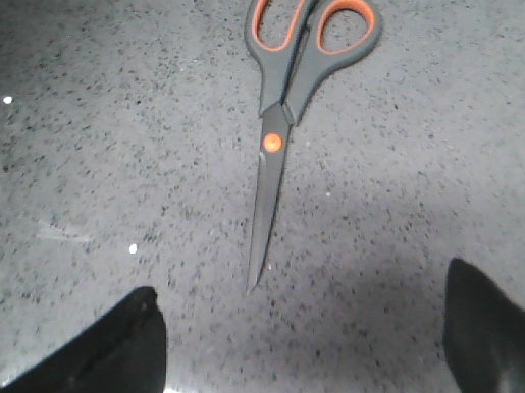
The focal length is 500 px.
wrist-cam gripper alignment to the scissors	1.1 cm left; 2.0 cm up
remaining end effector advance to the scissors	19.2 cm
